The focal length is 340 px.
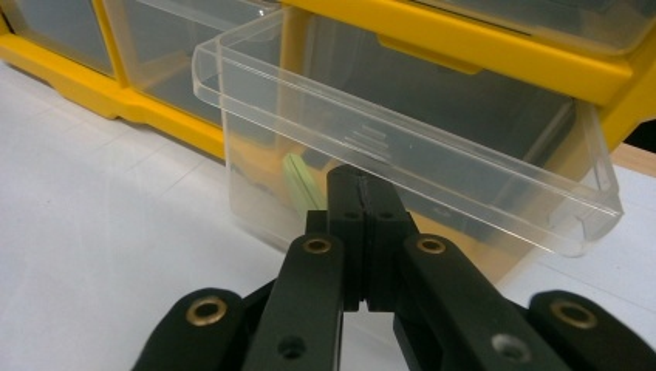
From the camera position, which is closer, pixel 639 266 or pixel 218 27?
pixel 218 27

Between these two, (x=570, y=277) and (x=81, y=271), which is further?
(x=570, y=277)

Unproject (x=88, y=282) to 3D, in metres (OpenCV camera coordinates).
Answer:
(-0.109, 0.044, 0.153)

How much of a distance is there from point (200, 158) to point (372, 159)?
0.534 feet

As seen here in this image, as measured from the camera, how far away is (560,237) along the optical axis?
70 mm

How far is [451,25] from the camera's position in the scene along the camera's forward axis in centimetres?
11.0

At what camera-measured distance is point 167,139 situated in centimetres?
22.7

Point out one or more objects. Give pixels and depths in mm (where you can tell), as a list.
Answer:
- white table [99,232]: 171 mm
- clear drawer [403,164]
- yellow organizer [497,57]: 109 mm

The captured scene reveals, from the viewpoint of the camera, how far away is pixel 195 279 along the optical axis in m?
0.161

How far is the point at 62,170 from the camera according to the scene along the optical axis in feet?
0.644

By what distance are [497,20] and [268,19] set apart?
8.1cm

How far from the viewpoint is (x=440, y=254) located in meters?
0.071

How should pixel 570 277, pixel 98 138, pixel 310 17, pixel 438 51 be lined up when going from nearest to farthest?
pixel 438 51 < pixel 310 17 < pixel 570 277 < pixel 98 138

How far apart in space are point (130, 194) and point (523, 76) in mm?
199

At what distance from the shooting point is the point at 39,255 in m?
0.158

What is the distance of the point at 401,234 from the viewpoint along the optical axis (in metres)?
0.079

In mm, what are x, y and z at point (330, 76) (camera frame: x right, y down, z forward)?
(2, -52, 157)

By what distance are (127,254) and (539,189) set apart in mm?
175
